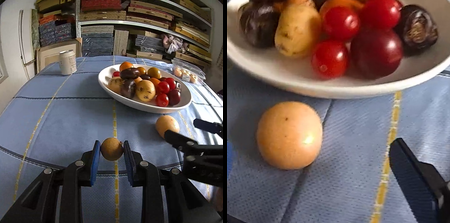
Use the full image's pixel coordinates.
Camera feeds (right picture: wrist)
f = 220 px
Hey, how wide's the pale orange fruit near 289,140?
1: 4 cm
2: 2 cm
1: 4 cm
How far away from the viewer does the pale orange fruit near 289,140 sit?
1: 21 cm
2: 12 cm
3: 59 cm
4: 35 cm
2: 12 cm
